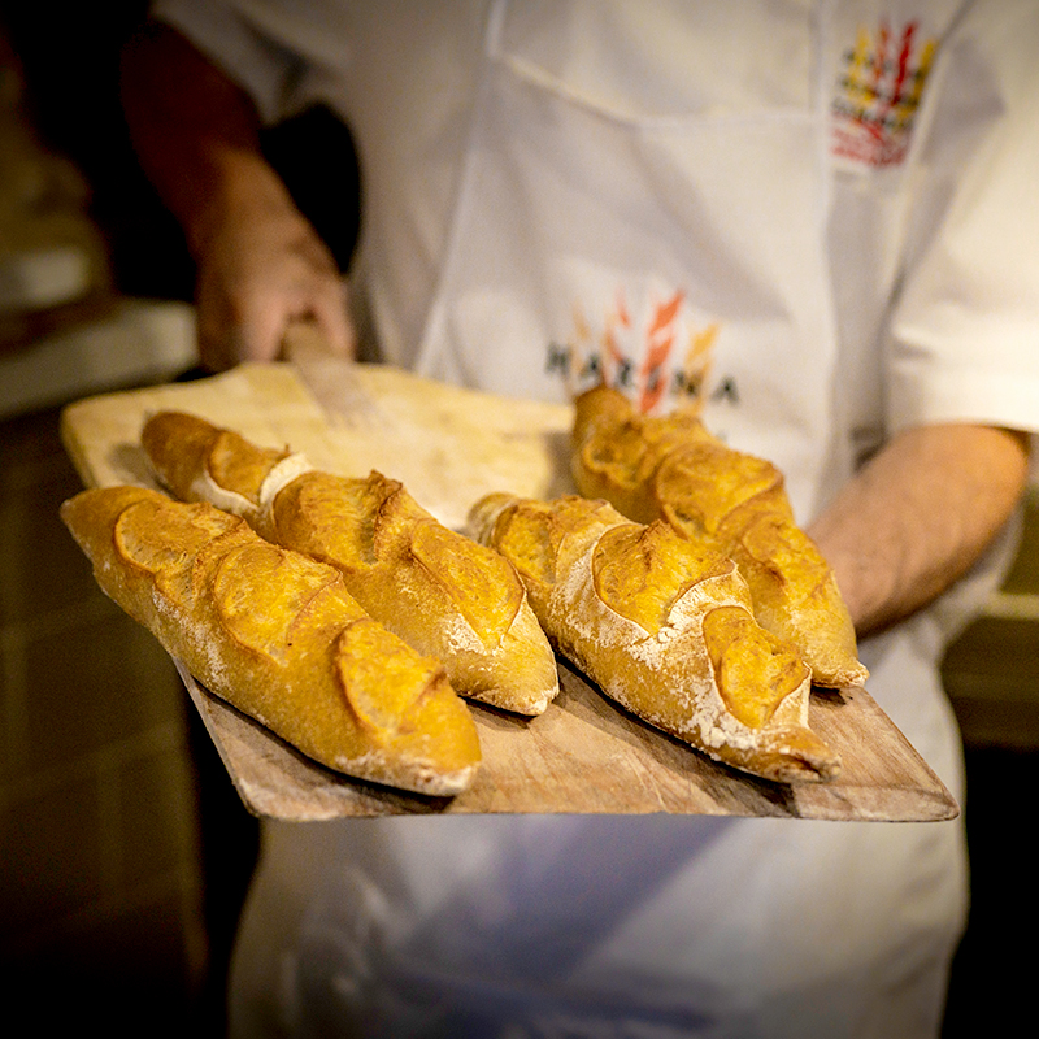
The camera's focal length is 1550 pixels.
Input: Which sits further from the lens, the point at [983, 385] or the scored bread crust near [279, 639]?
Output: It would be the point at [983, 385].
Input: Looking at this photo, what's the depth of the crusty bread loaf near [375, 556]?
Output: 88.1 cm, roughly.
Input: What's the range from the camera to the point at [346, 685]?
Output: 78.3 cm, roughly.
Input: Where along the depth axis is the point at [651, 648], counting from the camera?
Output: 83.1 cm, roughly.
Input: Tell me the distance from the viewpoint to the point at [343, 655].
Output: It's about 79.7 cm away.
